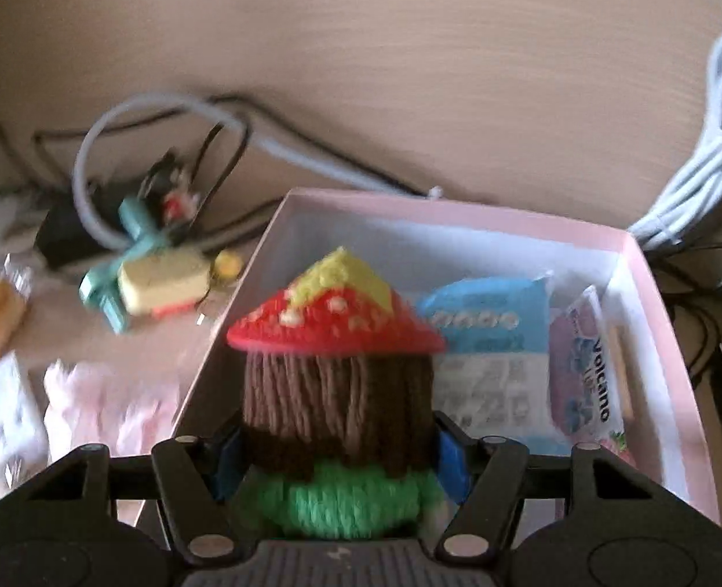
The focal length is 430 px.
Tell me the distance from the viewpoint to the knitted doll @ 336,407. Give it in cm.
Approximately 11.0cm.
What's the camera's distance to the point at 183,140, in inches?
I'd say 11.2in.
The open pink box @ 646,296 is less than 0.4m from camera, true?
Yes
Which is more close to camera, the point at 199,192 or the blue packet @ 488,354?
The blue packet @ 488,354 is closer to the camera.
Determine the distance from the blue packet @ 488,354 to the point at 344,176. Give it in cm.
I get 15.4cm.
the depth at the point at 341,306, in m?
The camera is 0.128m from the point at 341,306.
